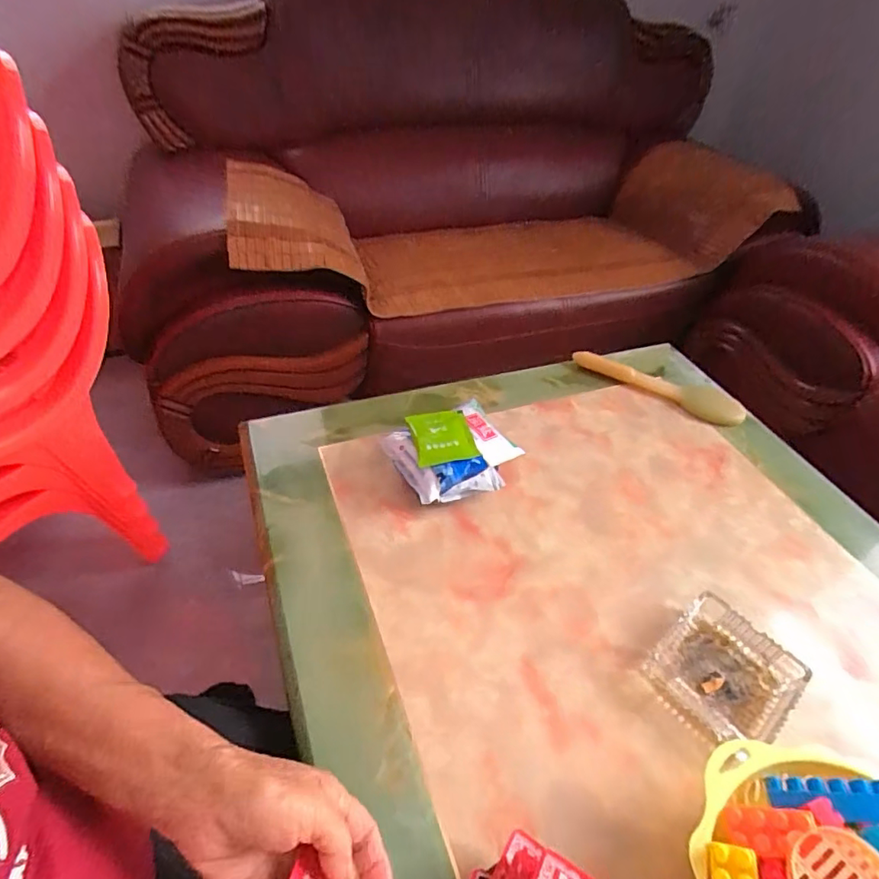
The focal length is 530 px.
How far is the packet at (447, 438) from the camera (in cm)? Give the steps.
Opposite edges: (412, 443), (470, 430)
True size ≈ 7.6 cm
Apparent size = sqrt((470 - 412)^2 + (443 - 430)^2) = 59 px
Distance = focal length * true size / apparent size = 530 * 7.6 / 59 = 68.3 cm
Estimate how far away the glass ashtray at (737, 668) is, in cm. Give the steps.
Opposite edges: (662, 634), (782, 727)
True size ≈ 15.5 cm
Apparent size = sqrt((782 - 662)^2 + (727 - 634)^2) = 152 px
Distance = focal length * true size / apparent size = 530 * 15.5 / 152 = 54.0 cm
